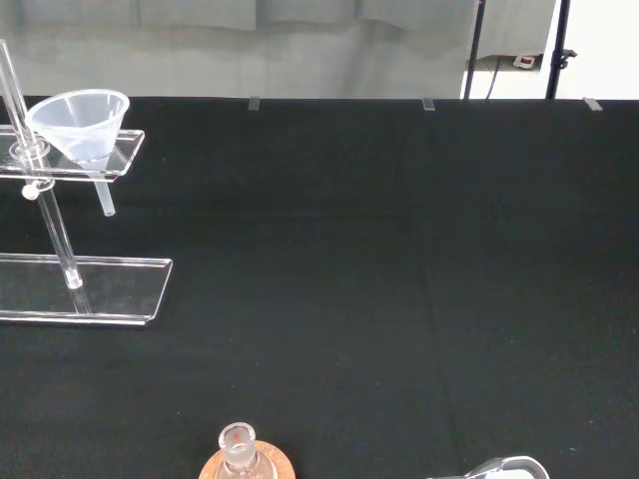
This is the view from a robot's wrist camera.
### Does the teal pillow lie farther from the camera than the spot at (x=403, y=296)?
No teal pillow in view, so I can't say.

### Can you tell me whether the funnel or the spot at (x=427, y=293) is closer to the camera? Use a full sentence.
Between the funnel and the spot at (x=427, y=293), the one more in the foreground is the funnel.

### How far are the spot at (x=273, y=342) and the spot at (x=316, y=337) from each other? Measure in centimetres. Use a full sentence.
The segment joining the spot at (x=273, y=342) and the spot at (x=316, y=337) has a length of 4.6 centimeters.

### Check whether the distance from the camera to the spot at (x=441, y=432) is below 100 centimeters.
yep

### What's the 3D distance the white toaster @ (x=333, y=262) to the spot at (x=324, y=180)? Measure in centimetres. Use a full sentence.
No white toaster in view, so I can't say.

